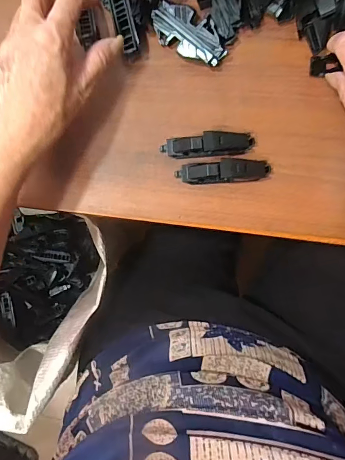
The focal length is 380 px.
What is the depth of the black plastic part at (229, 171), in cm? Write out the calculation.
Opposite edges: (174, 174), (271, 168)
True size ≈ 8.7 cm
Apparent size = √((271 - 174)² + (174 - 168)²) = 97 px
Depth = focal length × true size / apparent size = 380 × 8.7 / 97 = 34.1 cm
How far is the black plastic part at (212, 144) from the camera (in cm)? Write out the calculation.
Opposite edges: (160, 147), (255, 140)
True size ≈ 8.6 cm
Apparent size = √((255 - 160)² + (147 - 140)²) = 95 px
Depth = focal length × true size / apparent size = 380 × 8.6 / 95 = 34.4 cm
